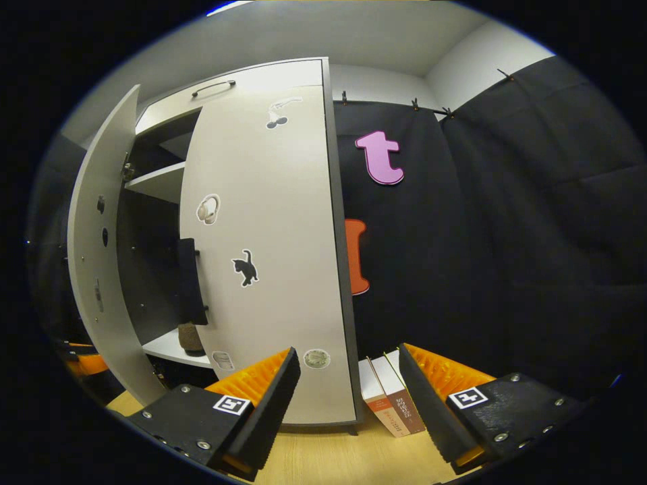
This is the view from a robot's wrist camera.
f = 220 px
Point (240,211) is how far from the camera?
around 299 millimetres
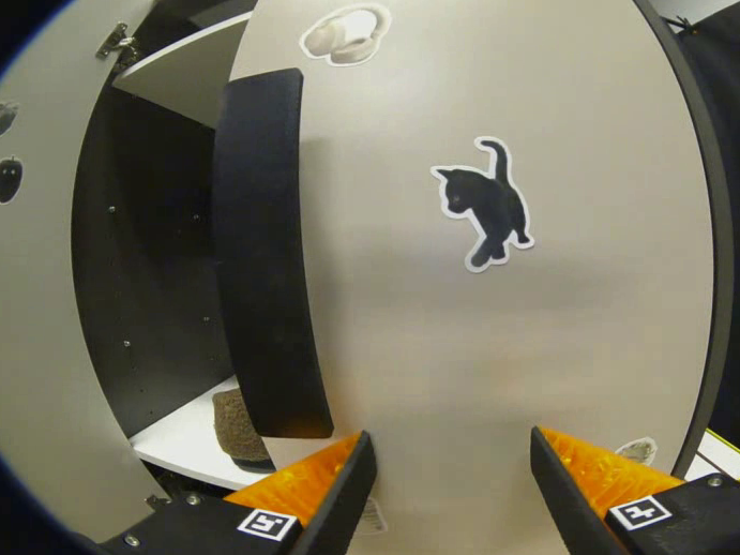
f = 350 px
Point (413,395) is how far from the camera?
around 140 millimetres
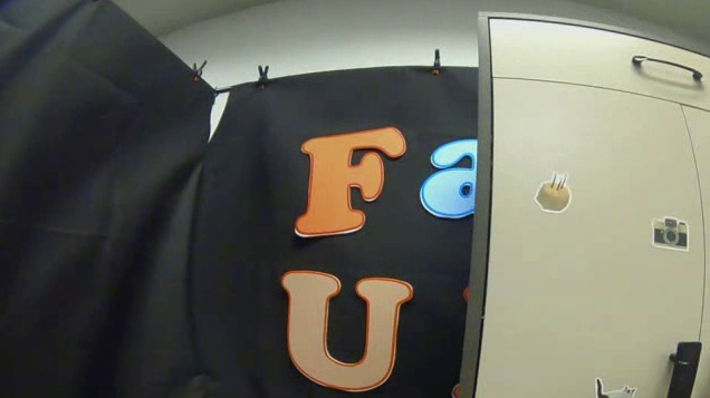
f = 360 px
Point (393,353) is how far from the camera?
around 751 millimetres
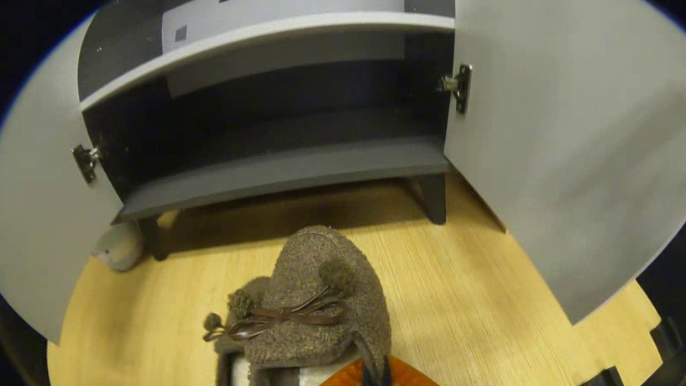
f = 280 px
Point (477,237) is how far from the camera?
around 320 millimetres
